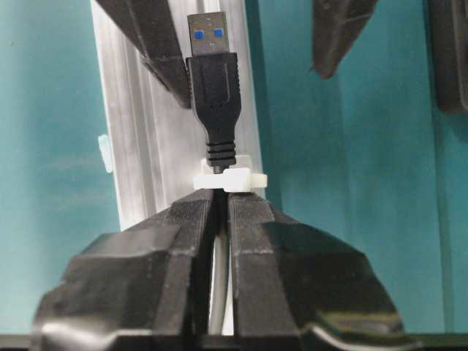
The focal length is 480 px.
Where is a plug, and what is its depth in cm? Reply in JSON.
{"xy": [213, 71], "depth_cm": 15.3}
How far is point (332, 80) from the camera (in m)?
0.22
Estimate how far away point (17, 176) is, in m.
0.21
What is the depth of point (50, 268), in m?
0.22
